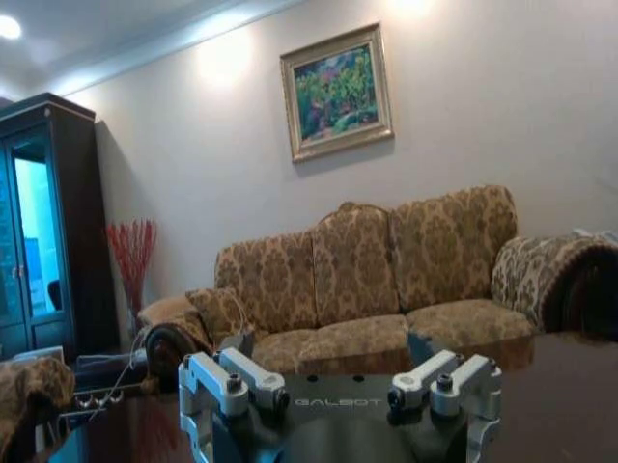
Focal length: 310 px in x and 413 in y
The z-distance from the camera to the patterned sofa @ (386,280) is 205 centimeters.
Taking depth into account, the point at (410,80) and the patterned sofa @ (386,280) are 116 centimeters apart.
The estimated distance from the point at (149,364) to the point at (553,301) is 200 centimeters.
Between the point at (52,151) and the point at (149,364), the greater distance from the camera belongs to the point at (52,151).
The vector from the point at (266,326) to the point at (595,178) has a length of 235 centimeters.
